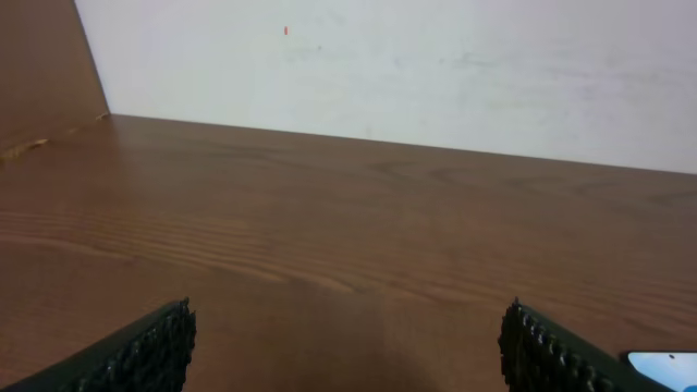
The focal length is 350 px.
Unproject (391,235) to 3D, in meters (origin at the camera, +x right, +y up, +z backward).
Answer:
(0.045, -0.044, -0.393)

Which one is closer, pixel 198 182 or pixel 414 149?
pixel 198 182

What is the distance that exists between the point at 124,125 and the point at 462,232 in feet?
1.95

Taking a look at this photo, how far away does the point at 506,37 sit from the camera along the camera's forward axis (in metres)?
0.51

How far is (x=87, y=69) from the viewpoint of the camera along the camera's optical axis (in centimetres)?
60.7

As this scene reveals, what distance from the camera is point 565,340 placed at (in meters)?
0.07

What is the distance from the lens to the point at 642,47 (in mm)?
493

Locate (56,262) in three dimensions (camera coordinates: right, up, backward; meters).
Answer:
(-0.279, -0.063, -0.331)

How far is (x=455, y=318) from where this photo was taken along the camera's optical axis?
301mm

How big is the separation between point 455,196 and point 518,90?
0.21 meters

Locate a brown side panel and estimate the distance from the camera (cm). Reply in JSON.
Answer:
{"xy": [45, 65], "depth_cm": 54.1}

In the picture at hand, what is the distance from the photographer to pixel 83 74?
60.2 cm

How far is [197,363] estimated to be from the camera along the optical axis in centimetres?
25.4

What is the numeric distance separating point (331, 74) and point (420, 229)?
0.30 m

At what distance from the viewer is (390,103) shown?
58.1cm

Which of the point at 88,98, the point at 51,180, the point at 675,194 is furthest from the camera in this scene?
the point at 88,98

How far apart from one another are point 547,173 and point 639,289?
0.24 meters

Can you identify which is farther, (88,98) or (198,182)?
(88,98)
